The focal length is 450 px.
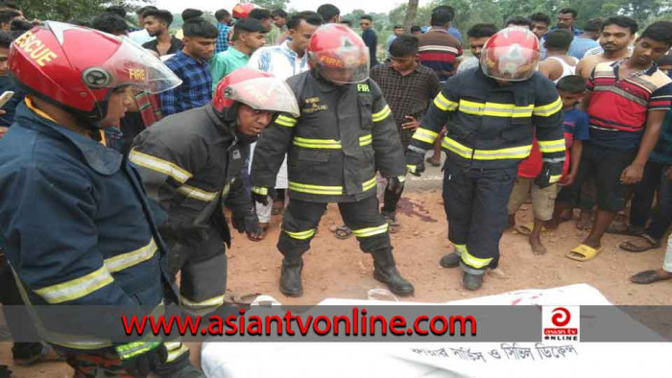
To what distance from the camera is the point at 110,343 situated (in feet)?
6.10

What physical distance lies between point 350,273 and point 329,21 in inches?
160

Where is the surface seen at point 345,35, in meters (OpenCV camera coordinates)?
(0.06, -1.04, 3.10)

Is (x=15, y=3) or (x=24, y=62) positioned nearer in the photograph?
(x=24, y=62)

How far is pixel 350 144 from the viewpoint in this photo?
338cm

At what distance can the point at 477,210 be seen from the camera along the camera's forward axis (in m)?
3.75

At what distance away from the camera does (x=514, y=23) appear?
22.2ft

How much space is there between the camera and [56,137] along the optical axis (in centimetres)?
159

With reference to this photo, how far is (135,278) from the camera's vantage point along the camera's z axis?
1939 mm

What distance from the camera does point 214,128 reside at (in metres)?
2.58

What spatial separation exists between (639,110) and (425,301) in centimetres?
258

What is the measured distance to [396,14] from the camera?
3456 centimetres

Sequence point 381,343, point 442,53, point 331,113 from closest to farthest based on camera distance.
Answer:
1. point 381,343
2. point 331,113
3. point 442,53

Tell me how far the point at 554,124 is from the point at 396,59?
1.74 meters

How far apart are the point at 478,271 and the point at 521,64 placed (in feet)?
5.63

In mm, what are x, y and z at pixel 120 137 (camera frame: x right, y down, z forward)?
(-1906, -454, 4023)

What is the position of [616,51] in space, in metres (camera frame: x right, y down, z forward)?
(2.80, -1.37, 4.54)

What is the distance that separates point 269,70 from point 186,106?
948mm

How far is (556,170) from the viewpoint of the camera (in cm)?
378

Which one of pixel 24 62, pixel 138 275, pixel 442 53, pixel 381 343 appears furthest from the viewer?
pixel 442 53

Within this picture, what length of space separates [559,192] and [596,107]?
3.24 feet

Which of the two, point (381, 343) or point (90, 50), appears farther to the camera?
point (381, 343)

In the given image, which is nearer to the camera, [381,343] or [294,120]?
[381,343]
